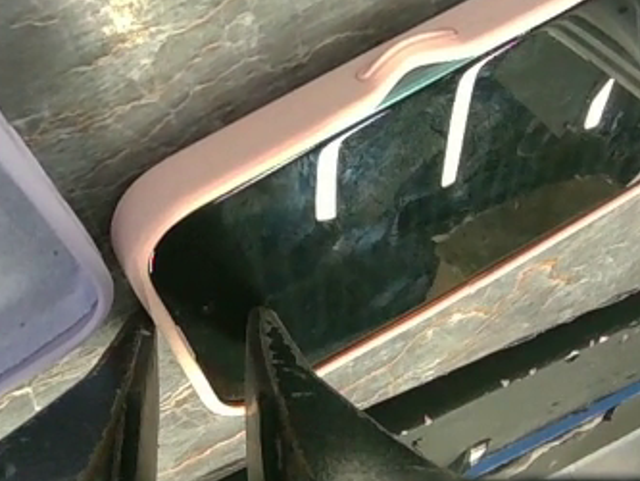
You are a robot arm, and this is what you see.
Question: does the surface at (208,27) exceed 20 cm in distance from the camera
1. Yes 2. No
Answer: 2.

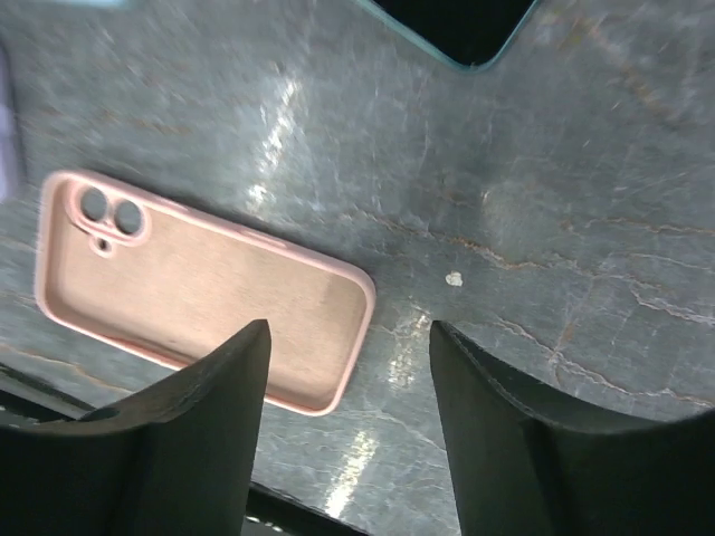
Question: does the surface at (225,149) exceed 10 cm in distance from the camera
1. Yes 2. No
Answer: 1.

